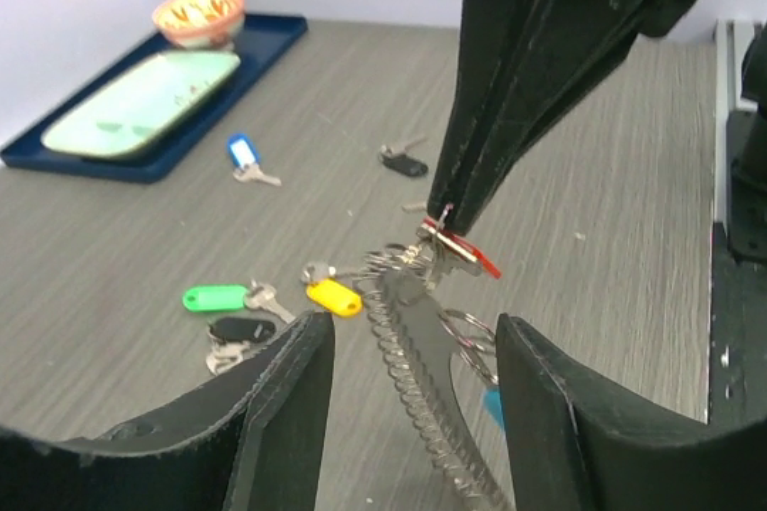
- sideways alignment to the black-tagged key @ (229,330): 13.6 cm to the left
- remaining stroke from the fingertips to the black-tagged key @ (229,330): 13.4 cm
- the bare key @ (247,173) ahead of fingertips along the gripper's axis: 32.2 cm
- the bare key @ (247,173) horizontal side vs hand: Left
